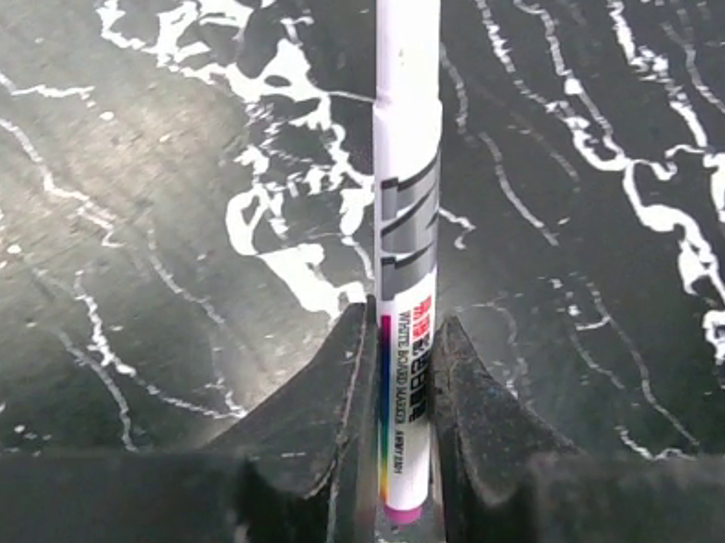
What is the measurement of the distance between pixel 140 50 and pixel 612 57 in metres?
0.194

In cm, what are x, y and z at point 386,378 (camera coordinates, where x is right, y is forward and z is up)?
(0.4, 13.0, -1.9)

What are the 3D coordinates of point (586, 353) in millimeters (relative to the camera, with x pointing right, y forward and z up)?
(90, 286, -33)

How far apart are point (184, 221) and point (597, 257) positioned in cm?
16.4

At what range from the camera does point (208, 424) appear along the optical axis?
22.9 centimetres

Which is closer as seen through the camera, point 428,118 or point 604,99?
point 428,118

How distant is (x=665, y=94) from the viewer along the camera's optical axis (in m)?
0.312

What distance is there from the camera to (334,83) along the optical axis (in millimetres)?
252

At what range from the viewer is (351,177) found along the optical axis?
0.252 m

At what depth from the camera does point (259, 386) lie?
23.6 cm

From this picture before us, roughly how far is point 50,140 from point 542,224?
17.7cm

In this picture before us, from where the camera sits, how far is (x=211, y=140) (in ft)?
0.770

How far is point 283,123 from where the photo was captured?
0.244 metres

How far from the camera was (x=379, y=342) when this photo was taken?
12.8 centimetres

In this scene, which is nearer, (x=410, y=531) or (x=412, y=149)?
(x=412, y=149)

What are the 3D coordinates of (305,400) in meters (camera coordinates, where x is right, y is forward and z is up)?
(-0.007, 0.099, -0.017)

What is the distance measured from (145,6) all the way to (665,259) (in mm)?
229

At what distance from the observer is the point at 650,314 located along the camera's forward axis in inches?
11.82

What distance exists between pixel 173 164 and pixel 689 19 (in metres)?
0.246

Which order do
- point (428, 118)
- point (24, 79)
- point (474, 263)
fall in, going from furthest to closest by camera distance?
point (474, 263), point (24, 79), point (428, 118)

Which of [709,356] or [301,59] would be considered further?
[709,356]

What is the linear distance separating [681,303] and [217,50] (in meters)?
0.218

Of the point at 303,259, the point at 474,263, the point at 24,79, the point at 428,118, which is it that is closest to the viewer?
the point at 428,118
